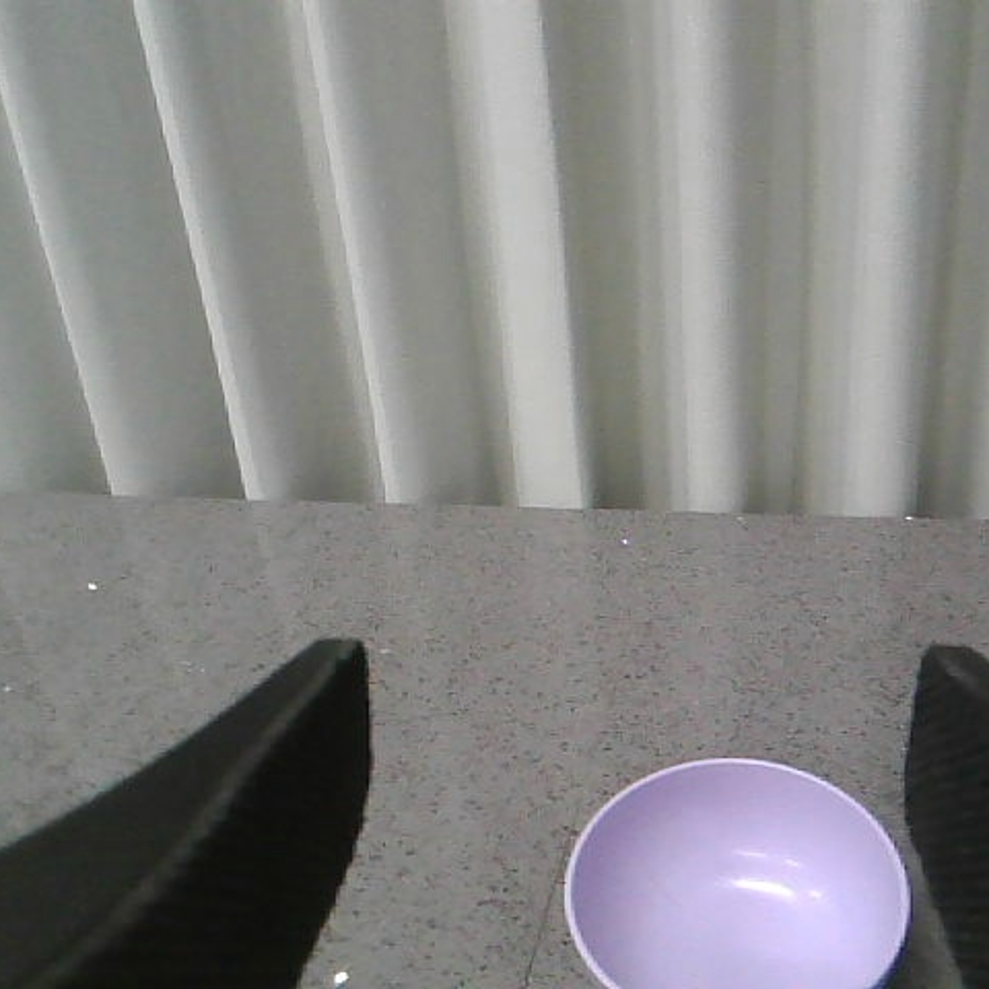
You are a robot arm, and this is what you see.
Q: left/right + up/down from the gripper's centerline to the bowl
Report lengths in cm. Roughly is fine. Use a full sentence.
A: For a straight-on approach to the bowl, shift the end effector 4 cm to the right and 26 cm down.
Q: How far in front of the tool tip does the bowl sit along the approach axis, ignoring sideways offset (cm)? Roughly is fine. Use a full sentence.
A: Along the gripper's pointing direction, the bowl lies ahead of the fingertips by 26 cm.
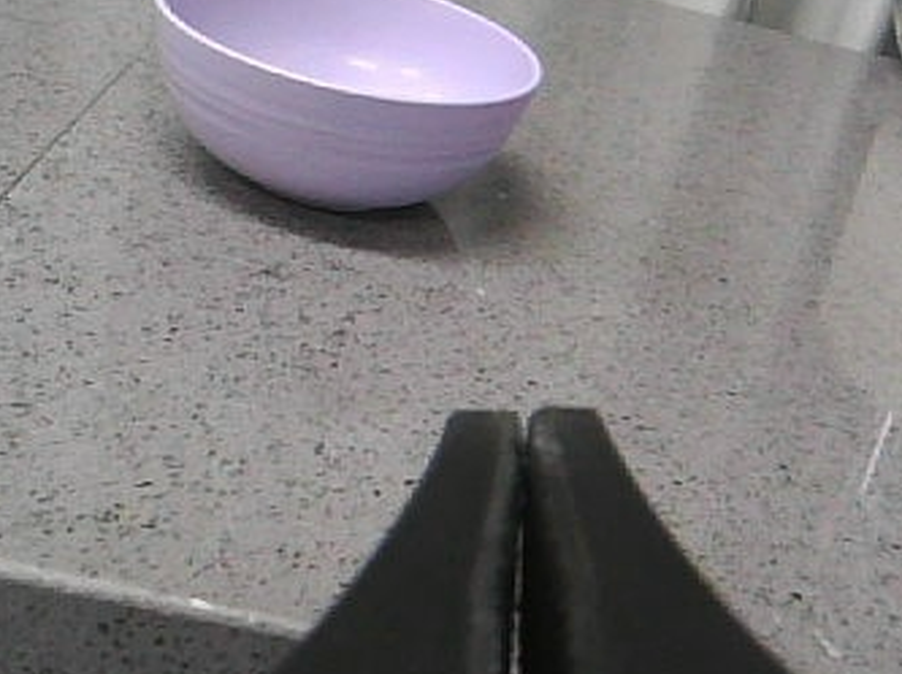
Q: How far in front of the tool tip does the bowl sit along the approach axis, ignoring sideways offset (cm)? Roughly is fine. Use a full sentence.
A: Along the gripper's pointing direction, the bowl lies ahead of the fingertips by 30 cm.
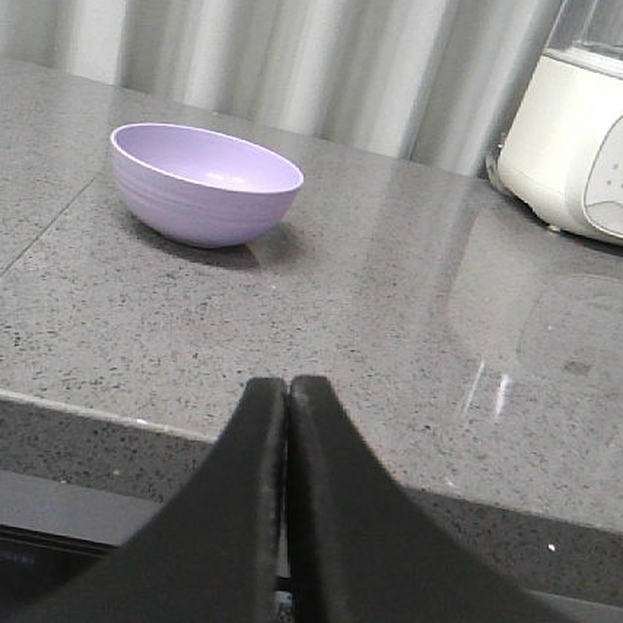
Q: How far in front of the tool tip does the bowl sit along the approach axis, ignoring sideways offset (cm)? Roughly is fine. Use a full sentence.
A: Along the gripper's pointing direction, the bowl lies ahead of the fingertips by 33 cm.
